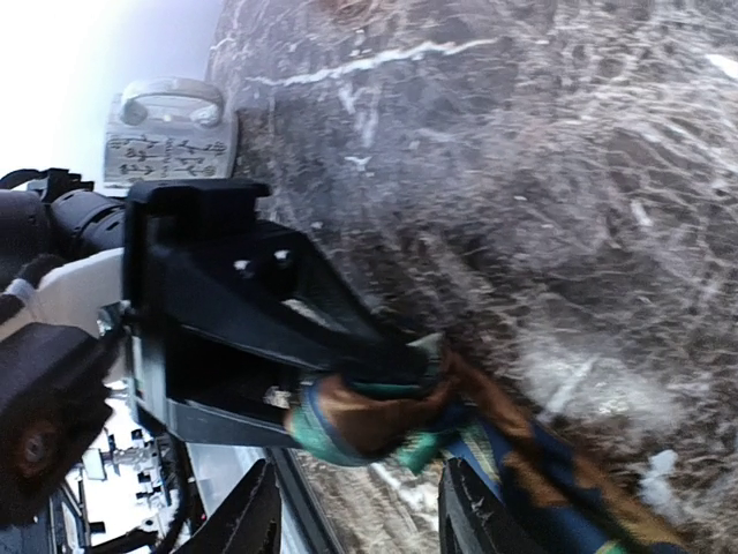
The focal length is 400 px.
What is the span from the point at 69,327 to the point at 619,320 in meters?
0.137

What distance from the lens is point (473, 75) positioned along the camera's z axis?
0.112m

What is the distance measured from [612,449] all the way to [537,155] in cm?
7.8

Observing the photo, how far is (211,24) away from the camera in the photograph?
506 millimetres

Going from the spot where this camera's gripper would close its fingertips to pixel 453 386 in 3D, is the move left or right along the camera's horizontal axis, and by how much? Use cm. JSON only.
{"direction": "right", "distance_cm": 2.9}

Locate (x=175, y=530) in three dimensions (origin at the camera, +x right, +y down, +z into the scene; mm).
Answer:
(-438, 605, 745)

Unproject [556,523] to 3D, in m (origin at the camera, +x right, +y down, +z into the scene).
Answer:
(0.051, 0.063, 0.080)

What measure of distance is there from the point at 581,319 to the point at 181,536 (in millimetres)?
1012

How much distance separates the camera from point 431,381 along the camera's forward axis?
0.110 metres

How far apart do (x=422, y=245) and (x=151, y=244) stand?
0.295 feet

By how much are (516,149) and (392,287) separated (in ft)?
0.231

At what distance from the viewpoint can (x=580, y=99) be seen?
0.082 metres

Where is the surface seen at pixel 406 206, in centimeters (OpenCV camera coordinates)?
(1.8, -2.6, 14.3)

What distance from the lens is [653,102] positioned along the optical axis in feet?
0.217

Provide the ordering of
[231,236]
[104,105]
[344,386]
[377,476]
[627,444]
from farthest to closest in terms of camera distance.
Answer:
1. [104,105]
2. [377,476]
3. [231,236]
4. [344,386]
5. [627,444]

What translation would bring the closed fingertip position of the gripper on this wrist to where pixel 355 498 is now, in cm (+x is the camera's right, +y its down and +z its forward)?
(-0.2, 5.7, 8.1)

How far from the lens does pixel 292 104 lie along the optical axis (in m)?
0.230

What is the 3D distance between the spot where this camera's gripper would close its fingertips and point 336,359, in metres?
0.033

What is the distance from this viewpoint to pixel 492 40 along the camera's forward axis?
103 mm

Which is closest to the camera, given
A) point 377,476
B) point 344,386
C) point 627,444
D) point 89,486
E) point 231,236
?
point 627,444

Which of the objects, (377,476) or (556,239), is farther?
(377,476)

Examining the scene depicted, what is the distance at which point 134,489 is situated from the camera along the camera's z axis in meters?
2.741

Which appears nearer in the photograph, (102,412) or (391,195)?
(102,412)

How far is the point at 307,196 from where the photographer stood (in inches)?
8.36

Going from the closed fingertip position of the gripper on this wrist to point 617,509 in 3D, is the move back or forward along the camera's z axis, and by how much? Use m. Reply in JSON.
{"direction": "back", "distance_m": 0.023}

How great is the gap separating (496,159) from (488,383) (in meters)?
0.066
